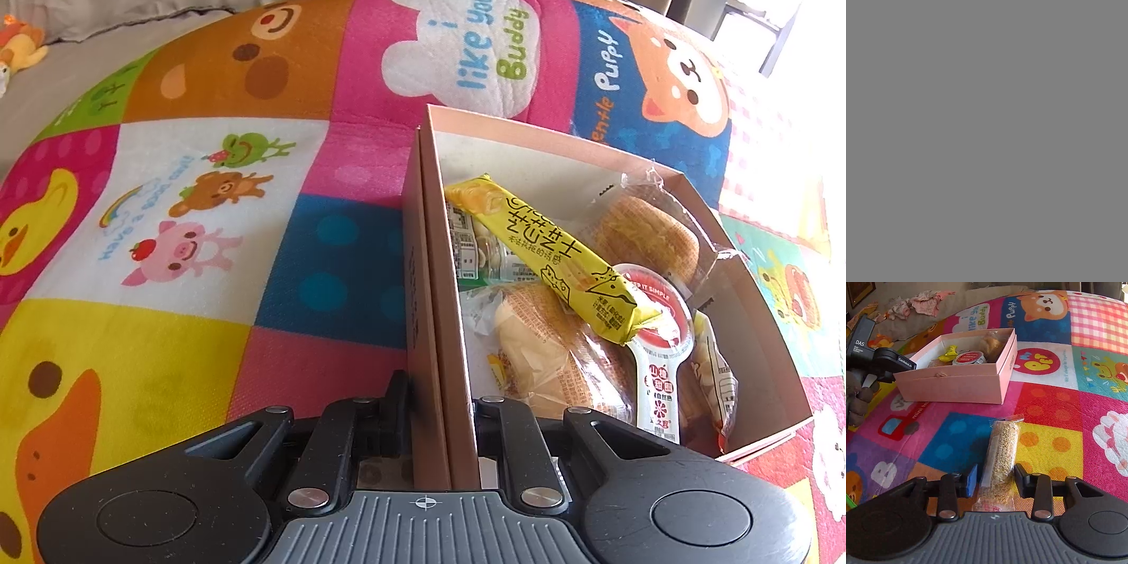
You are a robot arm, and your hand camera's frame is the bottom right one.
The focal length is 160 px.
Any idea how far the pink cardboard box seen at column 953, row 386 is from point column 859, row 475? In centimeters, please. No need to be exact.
21 cm
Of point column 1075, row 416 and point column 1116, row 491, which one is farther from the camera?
point column 1075, row 416
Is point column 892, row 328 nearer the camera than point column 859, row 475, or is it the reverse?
point column 859, row 475
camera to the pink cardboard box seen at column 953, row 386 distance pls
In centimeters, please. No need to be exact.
24 cm
